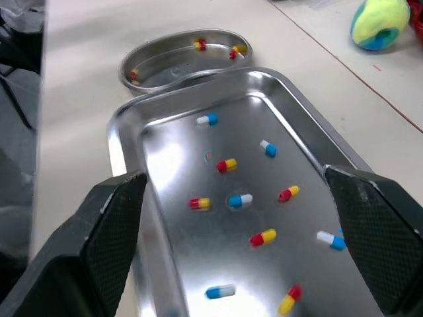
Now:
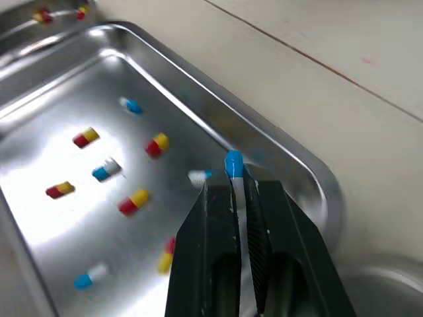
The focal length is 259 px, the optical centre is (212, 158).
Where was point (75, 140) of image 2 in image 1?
[217, 165]
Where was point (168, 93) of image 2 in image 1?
[303, 147]
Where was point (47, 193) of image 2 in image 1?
[188, 202]
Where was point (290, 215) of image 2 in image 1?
on the gripper
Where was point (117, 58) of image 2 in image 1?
[261, 100]
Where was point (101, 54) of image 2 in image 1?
[249, 93]
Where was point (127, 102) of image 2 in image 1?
[268, 145]
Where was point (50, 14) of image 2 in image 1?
[206, 45]
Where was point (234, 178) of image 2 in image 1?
on the gripper
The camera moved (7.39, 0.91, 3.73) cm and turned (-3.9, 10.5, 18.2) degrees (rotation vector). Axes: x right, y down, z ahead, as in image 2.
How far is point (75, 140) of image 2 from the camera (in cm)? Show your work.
In image 1: (217, 165)
Lens distortion: small
Corrected for the turn = (217, 165) rotated by (3.9, -10.5, -18.2) degrees = (169, 153)
Parallax in x = 169 - 75 = 94 px
Pixels from centre = 169 - 212 = -43 px
Depth = (focal length * move right - pixels from centre * move ahead) / parallax = (259 * 7.39 - (-43) * 3.73) / 94 = (1914.01 - (-160.39)) / 94 = 2074.4 / 94 = 22.1 cm
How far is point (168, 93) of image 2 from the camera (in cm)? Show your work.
In image 1: (303, 147)
Lens distortion: small
Corrected for the turn = (303, 147) rotated by (3.9, -10.5, -18.2) degrees = (243, 111)
Parallax in x = 243 - 168 = 75 px
Pixels from centre = 243 - 212 = 31 px
Depth = (focal length * move right - pixels from centre * move ahead) / parallax = (259 * 7.39 - 31 * 3.73) / 75 = (1914.01 - 115.63) / 75 = 1798.38 / 75 = 24.0 cm
